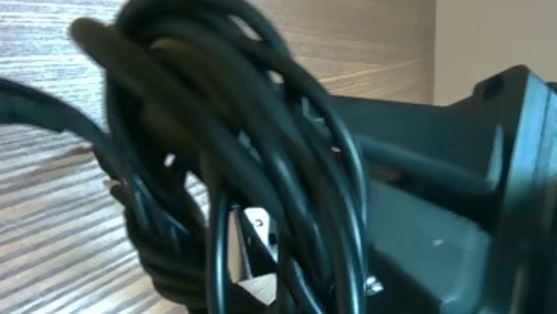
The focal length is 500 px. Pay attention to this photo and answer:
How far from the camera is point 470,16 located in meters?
0.820

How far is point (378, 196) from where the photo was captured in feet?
0.336

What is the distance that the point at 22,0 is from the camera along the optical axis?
0.821 feet

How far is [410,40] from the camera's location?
747 mm

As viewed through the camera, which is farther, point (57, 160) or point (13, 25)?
point (57, 160)

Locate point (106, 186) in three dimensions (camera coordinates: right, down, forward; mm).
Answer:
(-98, 17, 298)

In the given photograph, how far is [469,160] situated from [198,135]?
5.9 cm

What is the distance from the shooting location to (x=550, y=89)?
0.399 feet

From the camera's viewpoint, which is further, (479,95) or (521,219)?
(479,95)

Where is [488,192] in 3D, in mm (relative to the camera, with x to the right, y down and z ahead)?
(48, 8, 108)

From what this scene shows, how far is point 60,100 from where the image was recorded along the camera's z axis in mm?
270

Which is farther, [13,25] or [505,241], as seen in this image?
[13,25]

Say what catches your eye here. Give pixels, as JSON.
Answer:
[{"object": "bundled black cables", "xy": [231, 124]}]

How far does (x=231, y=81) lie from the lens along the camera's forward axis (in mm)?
96

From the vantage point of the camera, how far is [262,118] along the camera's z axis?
9.4cm

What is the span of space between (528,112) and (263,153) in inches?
2.70

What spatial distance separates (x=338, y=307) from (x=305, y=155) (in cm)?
2.8
